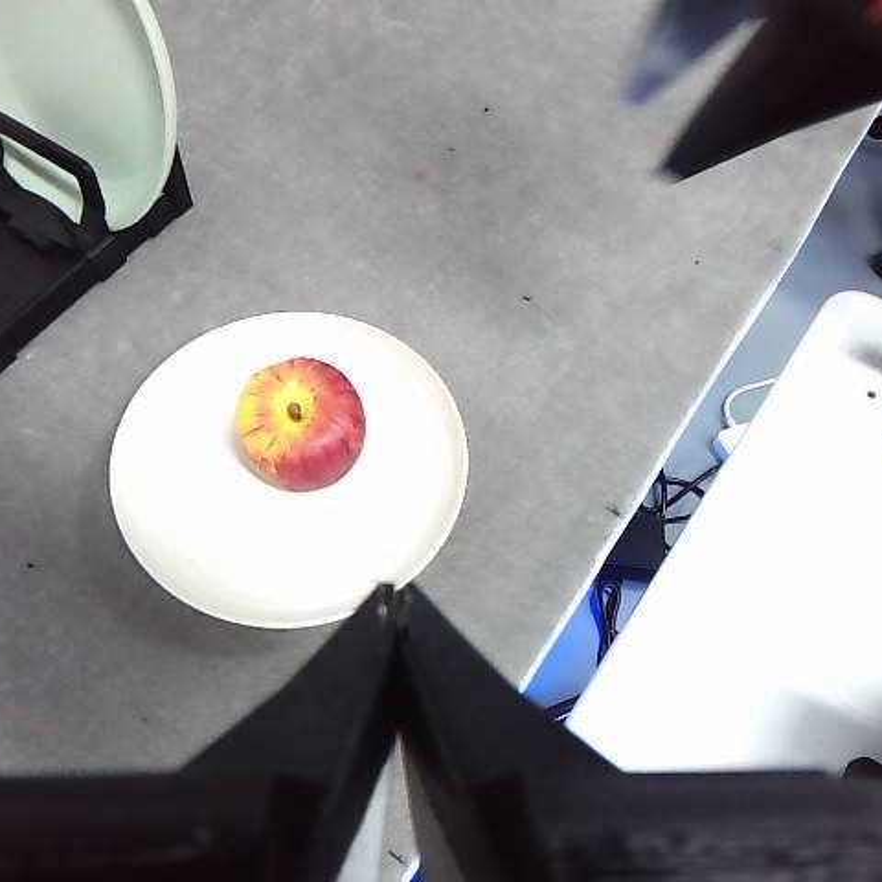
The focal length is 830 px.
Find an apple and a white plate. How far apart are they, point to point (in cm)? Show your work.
Apple: pixel (298, 412), depth ≈ 46.2 cm
White plate: pixel (254, 552), depth ≈ 46.3 cm
Difference in the image plane ≈ 8.1 cm
Depth difference = 46.3 − 46.2 = 0.1 cm
Total distance = √(difference in the image plane² + depth difference²) = √(8.1² + 0.1²) = 8.1 cm
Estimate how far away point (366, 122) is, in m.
0.645
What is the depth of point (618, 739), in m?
0.427
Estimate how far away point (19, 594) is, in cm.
45.7
